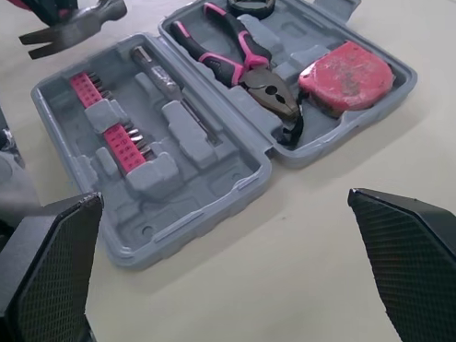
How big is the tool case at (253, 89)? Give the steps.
Physical size ≈ 24.6 cm
Endpoints: (76, 183), (358, 35)
Apparent size = √((358 - 76)² + (183 - 35)²) = 318 px
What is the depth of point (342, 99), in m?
0.252
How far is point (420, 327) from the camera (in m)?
0.073
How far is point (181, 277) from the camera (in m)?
0.223
